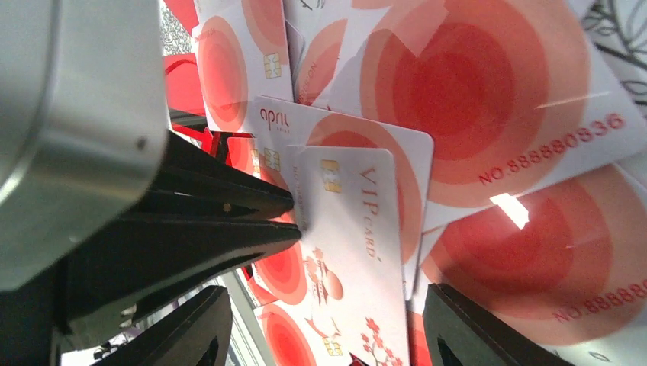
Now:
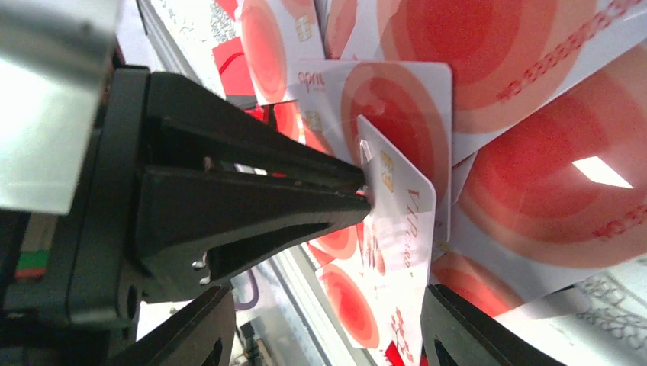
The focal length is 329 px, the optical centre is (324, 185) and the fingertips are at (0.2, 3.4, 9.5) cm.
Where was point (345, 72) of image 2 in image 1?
[315, 119]
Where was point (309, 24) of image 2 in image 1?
[279, 64]
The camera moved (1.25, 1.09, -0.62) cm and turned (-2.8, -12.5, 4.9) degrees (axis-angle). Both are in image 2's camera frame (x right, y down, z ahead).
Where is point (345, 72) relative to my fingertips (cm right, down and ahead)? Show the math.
Match in image 1: (315, 119)
Lens distortion: small
With the camera's turn undone = (315, 119) rotated by (2.8, 12.5, -4.9) degrees = (381, 99)
Shift in x = 381 − 345 = 36 px
Pixels from centre = 381 − 324 = 57 px
Depth = (focal length × move right − pixels from centre × move ahead) ÷ shift = (329 × 1.25 − 57 × (-0.62)) ÷ 36 = (411.25 − (-35.34)) ÷ 36 = 446.59 ÷ 36 = 12.4 cm
Right of the camera = (x − centre x) × depth ÷ focal length = (345 − 324) × 12.4 ÷ 329 = 0.8 cm
Down from the camera = (y − centre y) × depth ÷ focal length = (72 − 185) × 12.4 ÷ 329 = -4.3 cm
Offset = (right, down, depth) − fingertips = (0.8, -4.3, 12.4) − (0.2, 3.4, 9.5) = (0.6, -7.7, 2.9) cm
Between the fingers? no
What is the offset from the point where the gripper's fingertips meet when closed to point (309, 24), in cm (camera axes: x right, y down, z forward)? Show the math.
Match in image 1: (279, 64)
Lens distortion: small
With the camera's turn undone = (279, 64) rotated by (2.8, 12.5, -4.9) degrees = (340, 48)
Shift in x = 340 − 309 = 31 px
Pixels from centre = 340 − 324 = 16 px
Depth = (focal length × move right − pixels from centre × move ahead) ÷ shift = (329 × 1.25 − 16 × (-0.62)) ÷ 31 = (411.25 − (-9.92)) ÷ 31 = 421.17 ÷ 31 = 13.6 cm
Right of the camera = (x − centre x) × depth ÷ focal length = (309 − 324) × 13.6 ÷ 329 = -0.6 cm
Down from the camera = (y − centre y) × depth ÷ focal length = (24 − 185) × 13.6 ÷ 329 = -6.7 cm
Offset = (right, down, depth) − fingertips = (-0.6, -6.7, 13.6) − (0.2, 3.4, 9.5) = (-0.8, -10.1, 4.1) cm
Between the fingers? no
